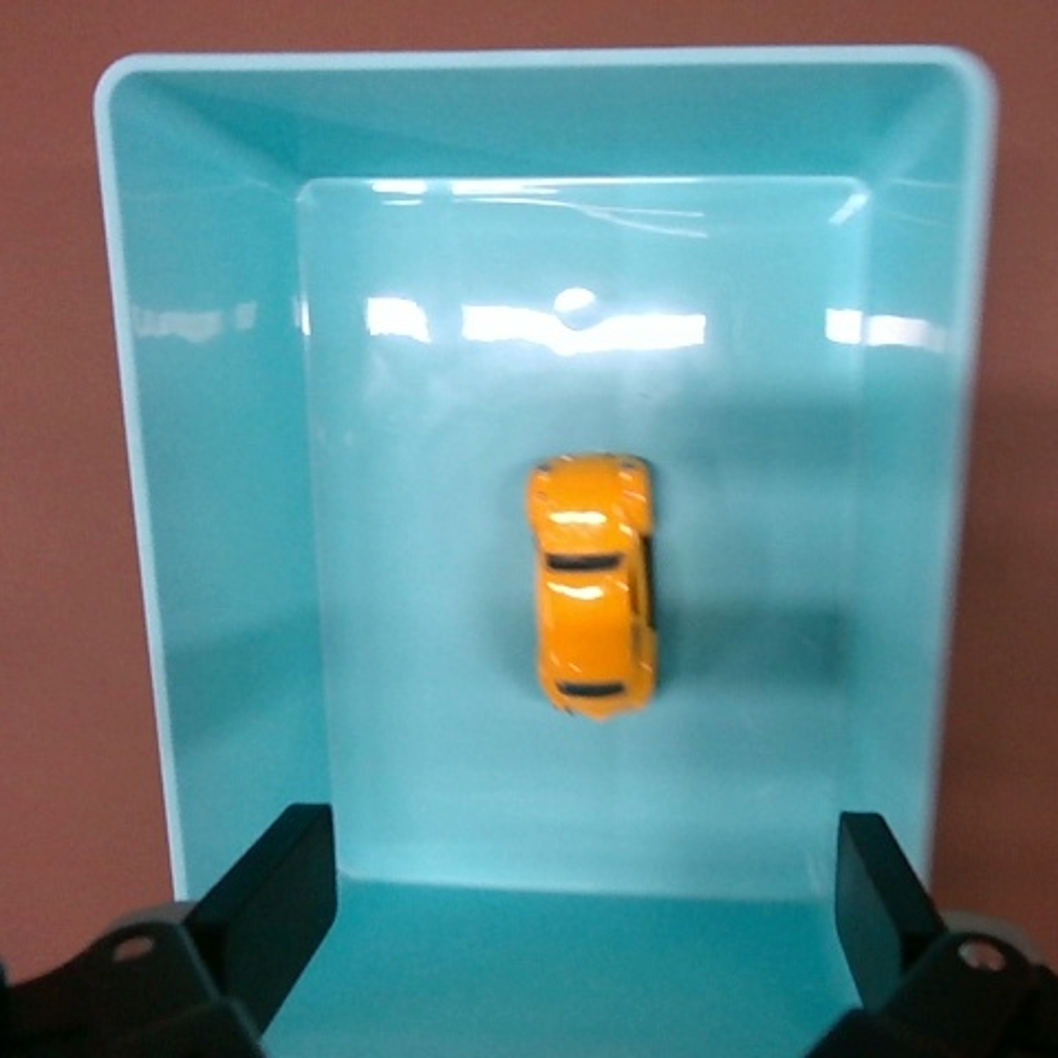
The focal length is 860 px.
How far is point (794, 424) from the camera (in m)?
0.338
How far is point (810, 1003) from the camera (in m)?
0.319
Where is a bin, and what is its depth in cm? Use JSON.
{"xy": [217, 549], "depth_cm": 29.6}
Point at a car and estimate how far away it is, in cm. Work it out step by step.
Position in the image: (594, 585)
Edge pixels: (588, 454), (595, 717)
Size in pixels = sqrt((595 - 588)^2 + (717 - 454)^2) = 263 px
True size ≈ 10.2 cm
Depth = focal length * true size / size in pixels = 860 * 10.2 / 263 = 33.4 cm
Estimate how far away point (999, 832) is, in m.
0.365
